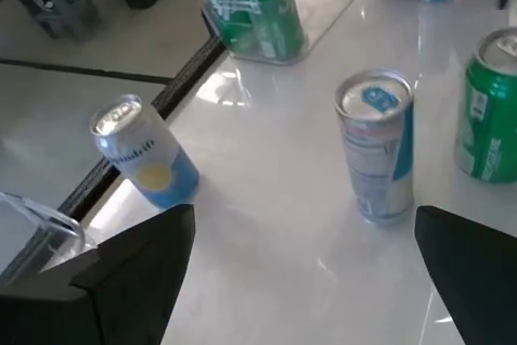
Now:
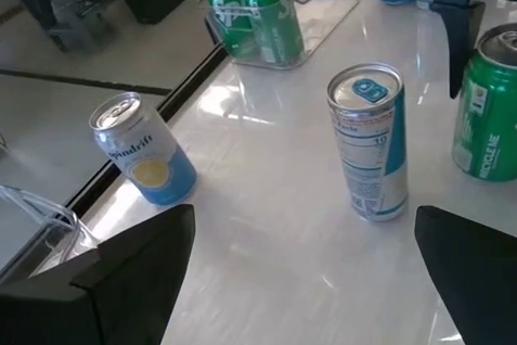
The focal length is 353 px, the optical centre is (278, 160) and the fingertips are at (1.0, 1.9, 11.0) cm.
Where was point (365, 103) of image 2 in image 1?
[374, 113]
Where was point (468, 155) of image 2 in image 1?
[471, 158]
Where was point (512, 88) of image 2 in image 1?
[511, 94]
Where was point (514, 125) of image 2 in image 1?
[515, 129]
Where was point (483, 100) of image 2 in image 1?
[484, 106]
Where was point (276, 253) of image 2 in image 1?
[282, 256]
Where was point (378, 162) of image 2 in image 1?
[386, 169]
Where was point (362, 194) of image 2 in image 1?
[368, 199]
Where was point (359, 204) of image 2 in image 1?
[365, 208]
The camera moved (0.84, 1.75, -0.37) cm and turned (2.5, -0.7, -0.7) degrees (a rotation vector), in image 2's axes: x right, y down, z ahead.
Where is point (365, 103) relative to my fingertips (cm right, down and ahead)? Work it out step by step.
Match in image 1: (374, 113)
Lens distortion: small
Without the rotation = (374, 113) rotated by (-2.5, 0.7, 0.7) degrees = (379, 130)
Shift in y = 130 - 103 = 27 px
Pixels from centre = 130 - 160 = -30 px
Depth = (focal length * move down - pixels from centre * move ahead) / shift = (353 * 1.75 - (-30) * (-0.37)) / 27 = (617.75 - 11.1) / 27 = 606.65 / 27 = 22.5 cm
Right of the camera = (x - centre x) * depth / focal length = (365 - 278) * 22.5 / 353 = 5.5 cm
Down from the camera = (y - centre y) * depth / focal length = (103 - 160) * 22.5 / 353 = -3.6 cm
From the fingertips = (right, down, depth) - fingertips = (5.5, -3.6, 22.5) - (1.0, 1.9, 11.0) = (4.5, -5.5, 11.5) cm
Between the fingers? no
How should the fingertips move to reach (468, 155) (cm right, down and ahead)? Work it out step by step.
Match in image 1: (471, 158)
Lens distortion: small
Without the rotation = (471, 158) rotated by (-2.5, 0.7, 0.7) degrees = (477, 176)
Shift in y = 176 - 155 = 21 px
Pixels from centre = 176 - 160 = 16 px
Depth = (focal length * move down - pixels from centre * move ahead) / shift = (353 * 1.75 - 16 * (-0.37)) / 21 = (617.75 - (-5.92)) / 21 = 623.67 / 21 = 29.7 cm
Right of the camera ~ 16.2 cm
Down from the camera ~ -0.4 cm
From the fingertips = (right, down, depth) - fingertips = (16.2, -0.4, 29.7) - (1.0, 1.9, 11.0) = (15.2, -2.3, 18.7) cm
Between the fingers? no
